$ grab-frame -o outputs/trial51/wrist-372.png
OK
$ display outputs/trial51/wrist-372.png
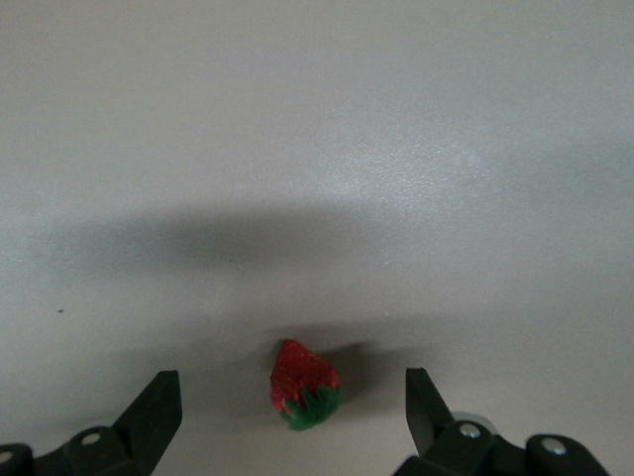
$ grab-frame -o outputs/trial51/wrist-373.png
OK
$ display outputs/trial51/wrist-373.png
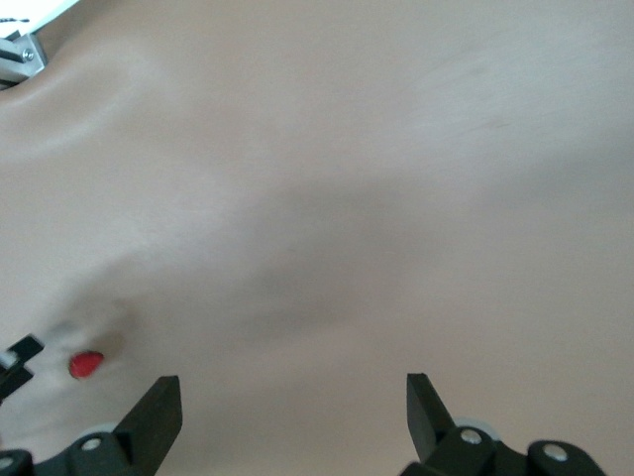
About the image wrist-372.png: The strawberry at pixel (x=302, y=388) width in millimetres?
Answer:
33
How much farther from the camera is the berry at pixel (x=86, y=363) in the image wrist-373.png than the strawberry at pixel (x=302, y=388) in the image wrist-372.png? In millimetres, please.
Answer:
311
